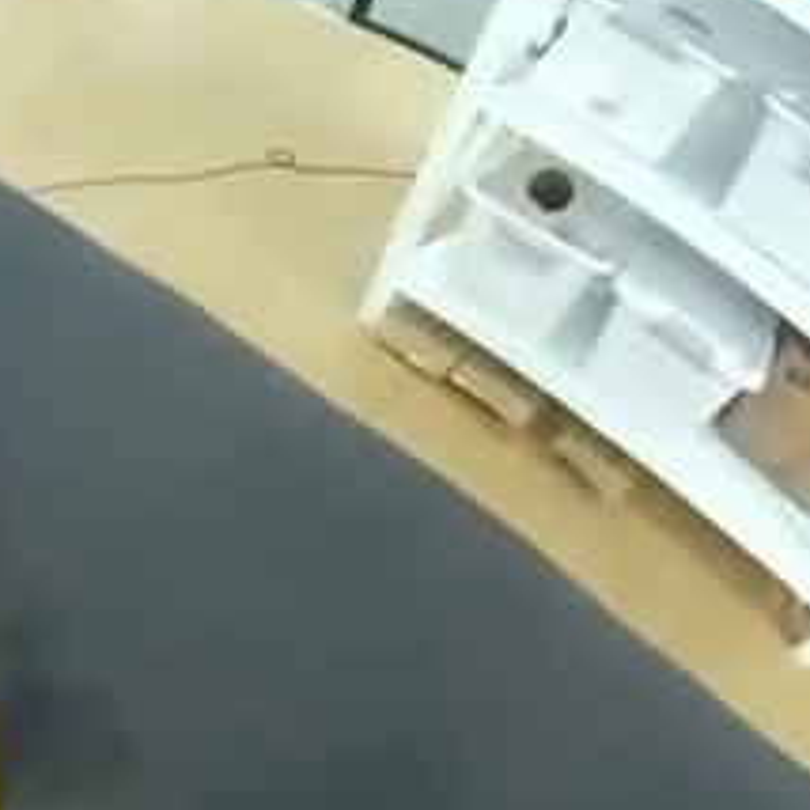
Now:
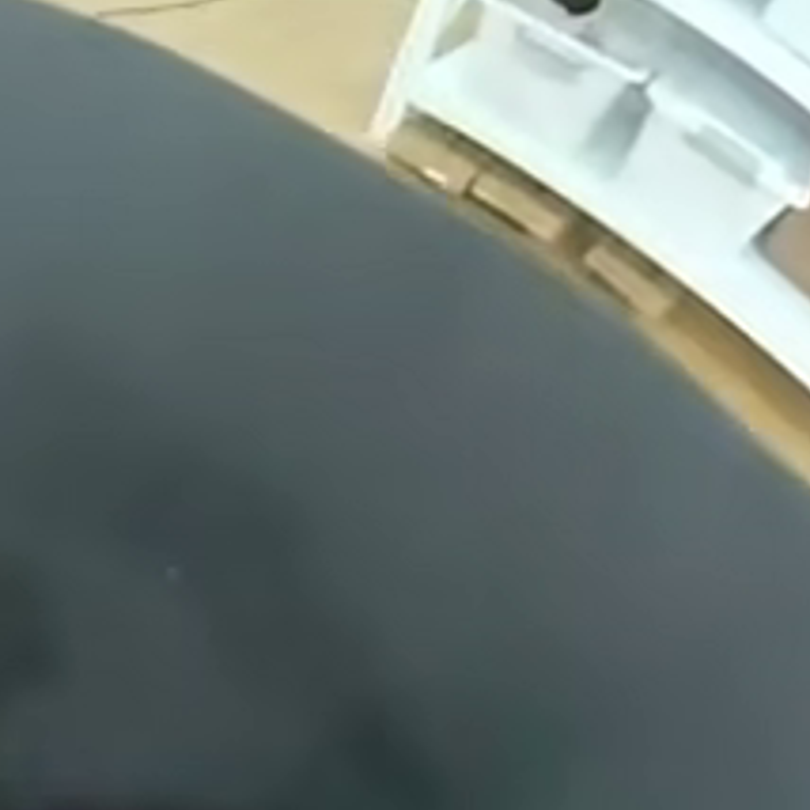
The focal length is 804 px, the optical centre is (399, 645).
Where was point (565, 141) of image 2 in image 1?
[538, 331]
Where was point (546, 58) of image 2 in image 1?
[522, 251]
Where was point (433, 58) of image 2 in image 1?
[420, 245]
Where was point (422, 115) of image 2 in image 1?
[407, 301]
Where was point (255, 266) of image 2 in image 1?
[264, 500]
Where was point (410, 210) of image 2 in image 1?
[375, 456]
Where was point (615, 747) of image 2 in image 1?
out of view
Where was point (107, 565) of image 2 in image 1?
[164, 702]
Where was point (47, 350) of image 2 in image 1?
[123, 552]
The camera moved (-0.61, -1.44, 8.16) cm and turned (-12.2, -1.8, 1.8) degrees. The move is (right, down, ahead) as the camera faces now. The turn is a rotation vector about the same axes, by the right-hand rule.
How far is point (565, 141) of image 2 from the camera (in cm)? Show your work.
In image 1: (538, 331)
Lens distortion: too large to triangulate
Depth ≈ 112.0 cm
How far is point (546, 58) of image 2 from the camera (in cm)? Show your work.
In image 1: (522, 251)
Lens distortion: too large to triangulate
Depth ≈ 99.1 cm
